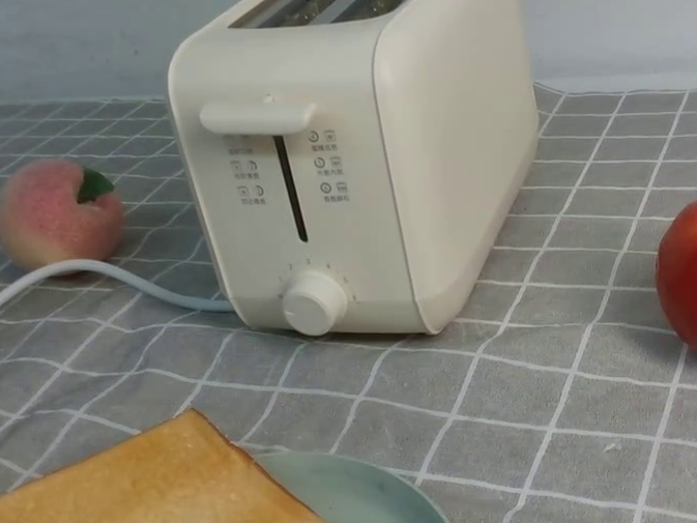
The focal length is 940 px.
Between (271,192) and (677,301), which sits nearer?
(677,301)

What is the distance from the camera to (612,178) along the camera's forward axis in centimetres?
61.4

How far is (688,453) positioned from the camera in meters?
0.382

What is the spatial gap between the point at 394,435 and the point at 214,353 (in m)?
0.134

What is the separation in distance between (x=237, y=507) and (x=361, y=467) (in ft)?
0.183

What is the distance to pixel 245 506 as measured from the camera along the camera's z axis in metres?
0.369

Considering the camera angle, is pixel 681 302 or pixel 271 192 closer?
pixel 681 302

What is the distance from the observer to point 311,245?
0.464 metres

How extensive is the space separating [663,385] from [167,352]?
0.893 feet

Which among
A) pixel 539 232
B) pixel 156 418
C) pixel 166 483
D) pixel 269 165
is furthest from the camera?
pixel 539 232

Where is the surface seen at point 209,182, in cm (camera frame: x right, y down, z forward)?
(-6.7, -3.8, 47.0)

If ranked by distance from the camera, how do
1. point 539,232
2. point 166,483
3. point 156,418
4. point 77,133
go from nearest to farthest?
1. point 166,483
2. point 156,418
3. point 539,232
4. point 77,133

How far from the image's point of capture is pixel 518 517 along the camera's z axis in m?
0.372

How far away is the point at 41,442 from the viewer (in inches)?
19.48

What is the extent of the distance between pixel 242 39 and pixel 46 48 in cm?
67.3

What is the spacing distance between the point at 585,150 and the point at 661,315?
21.9 centimetres

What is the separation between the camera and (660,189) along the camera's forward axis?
588 millimetres

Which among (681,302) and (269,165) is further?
(269,165)

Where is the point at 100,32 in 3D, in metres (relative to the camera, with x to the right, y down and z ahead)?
(-0.252, -0.235, 1.010)

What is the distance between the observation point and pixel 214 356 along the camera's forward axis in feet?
1.726

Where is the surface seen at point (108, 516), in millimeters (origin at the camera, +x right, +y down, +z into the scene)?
(-91, 98, 370)

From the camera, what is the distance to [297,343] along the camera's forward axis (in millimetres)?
508

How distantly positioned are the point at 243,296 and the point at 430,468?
143mm
